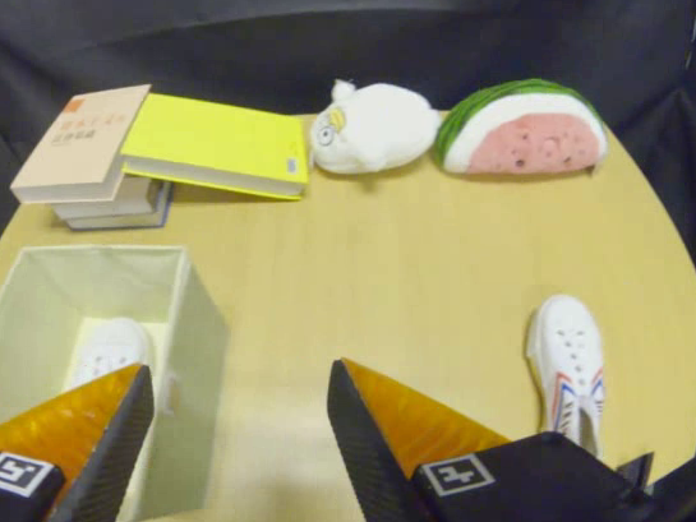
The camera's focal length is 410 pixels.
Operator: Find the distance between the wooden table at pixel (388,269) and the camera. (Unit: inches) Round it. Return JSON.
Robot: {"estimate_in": 20}
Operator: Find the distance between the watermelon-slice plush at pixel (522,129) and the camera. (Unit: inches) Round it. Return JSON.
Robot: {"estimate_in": 21}
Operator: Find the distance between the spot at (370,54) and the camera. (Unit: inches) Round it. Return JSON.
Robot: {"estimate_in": 28}
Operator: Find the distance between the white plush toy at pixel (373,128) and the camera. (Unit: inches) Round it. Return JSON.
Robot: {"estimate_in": 21}
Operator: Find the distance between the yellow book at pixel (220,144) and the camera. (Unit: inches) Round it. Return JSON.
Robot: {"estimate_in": 21}
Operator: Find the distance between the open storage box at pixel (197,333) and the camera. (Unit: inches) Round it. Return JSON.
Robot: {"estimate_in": 14}
